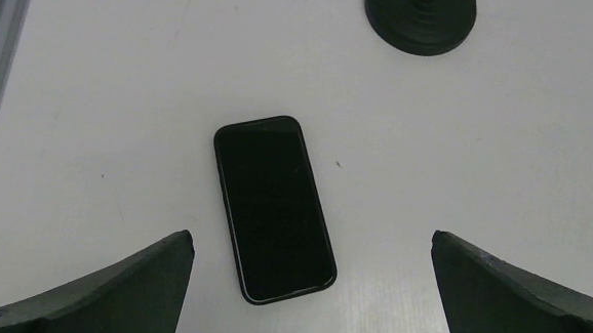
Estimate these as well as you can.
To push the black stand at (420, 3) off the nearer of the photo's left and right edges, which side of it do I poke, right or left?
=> Left
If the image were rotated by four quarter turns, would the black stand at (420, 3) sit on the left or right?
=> Right
